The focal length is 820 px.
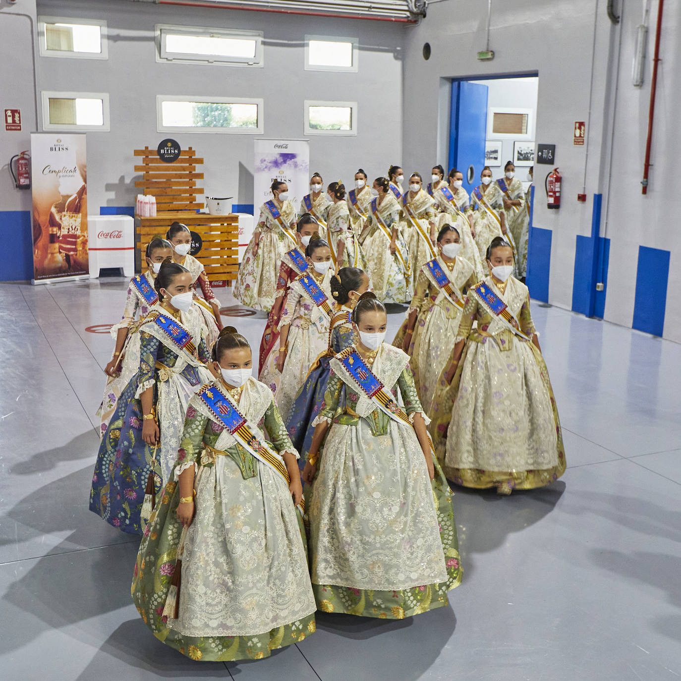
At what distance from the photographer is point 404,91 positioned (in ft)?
42.8

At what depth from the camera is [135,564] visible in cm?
379

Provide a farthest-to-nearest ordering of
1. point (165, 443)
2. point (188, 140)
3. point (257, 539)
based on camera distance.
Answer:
1. point (188, 140)
2. point (165, 443)
3. point (257, 539)

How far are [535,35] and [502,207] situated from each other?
2432 mm

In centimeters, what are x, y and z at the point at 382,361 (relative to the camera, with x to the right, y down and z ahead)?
(17, 9, 331)

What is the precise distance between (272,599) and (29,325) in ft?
20.5

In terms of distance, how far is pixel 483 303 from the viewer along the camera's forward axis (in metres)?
4.46

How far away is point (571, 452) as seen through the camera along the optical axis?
5.24m

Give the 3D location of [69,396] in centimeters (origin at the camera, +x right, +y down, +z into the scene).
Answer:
(-205, 42, 620)

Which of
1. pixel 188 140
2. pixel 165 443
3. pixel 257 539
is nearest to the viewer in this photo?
pixel 257 539

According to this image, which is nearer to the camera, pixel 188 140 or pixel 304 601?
pixel 304 601

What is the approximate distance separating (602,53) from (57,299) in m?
6.73

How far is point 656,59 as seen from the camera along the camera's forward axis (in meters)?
8.07

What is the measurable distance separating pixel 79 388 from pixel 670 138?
19.8ft

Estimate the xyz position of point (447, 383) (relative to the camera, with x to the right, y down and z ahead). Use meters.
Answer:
(0.61, 0.25, 4.62)

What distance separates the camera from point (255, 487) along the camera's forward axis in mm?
2887

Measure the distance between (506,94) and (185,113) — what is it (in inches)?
216

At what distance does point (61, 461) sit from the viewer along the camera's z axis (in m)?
5.00

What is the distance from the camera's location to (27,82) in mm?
10078

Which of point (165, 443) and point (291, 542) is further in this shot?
point (165, 443)

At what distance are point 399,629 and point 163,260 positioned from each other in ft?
8.42

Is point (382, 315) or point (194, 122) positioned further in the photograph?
point (194, 122)

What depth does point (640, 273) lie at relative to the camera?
855cm
